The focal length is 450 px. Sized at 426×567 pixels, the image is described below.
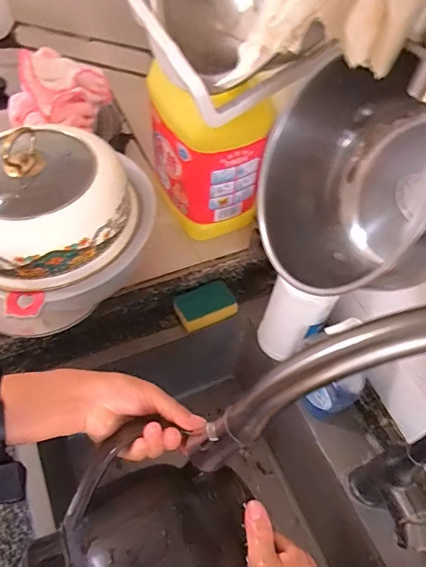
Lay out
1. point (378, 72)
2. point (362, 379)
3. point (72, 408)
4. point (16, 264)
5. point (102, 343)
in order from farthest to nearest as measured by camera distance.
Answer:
point (102, 343) > point (362, 379) > point (16, 264) > point (72, 408) > point (378, 72)

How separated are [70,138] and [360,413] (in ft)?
1.751

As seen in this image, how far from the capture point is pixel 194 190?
682mm

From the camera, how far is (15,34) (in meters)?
1.075

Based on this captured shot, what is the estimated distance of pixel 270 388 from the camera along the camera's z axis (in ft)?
0.848

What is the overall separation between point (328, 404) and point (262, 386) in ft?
1.197

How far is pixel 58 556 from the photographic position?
0.372 m

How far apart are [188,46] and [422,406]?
1.586ft

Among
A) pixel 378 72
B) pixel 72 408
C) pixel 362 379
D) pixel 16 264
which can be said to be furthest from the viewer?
pixel 362 379

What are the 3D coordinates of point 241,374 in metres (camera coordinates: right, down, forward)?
(0.050, 0.166, 0.805)

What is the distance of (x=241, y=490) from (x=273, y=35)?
0.386 meters

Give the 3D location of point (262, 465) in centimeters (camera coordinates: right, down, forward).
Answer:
(8.6, 32.4, 78.5)

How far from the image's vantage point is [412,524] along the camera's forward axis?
47.9 centimetres

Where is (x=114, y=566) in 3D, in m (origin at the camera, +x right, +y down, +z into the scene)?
(-0.076, 0.220, 0.337)

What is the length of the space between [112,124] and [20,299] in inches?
16.38

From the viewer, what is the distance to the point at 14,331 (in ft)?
2.090

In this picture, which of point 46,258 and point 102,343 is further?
point 102,343

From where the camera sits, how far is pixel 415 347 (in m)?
0.220

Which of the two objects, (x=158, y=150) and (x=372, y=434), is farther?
(x=158, y=150)

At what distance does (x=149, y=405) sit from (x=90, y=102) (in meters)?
0.530

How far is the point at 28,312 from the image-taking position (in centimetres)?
52.3

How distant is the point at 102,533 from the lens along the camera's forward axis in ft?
1.178
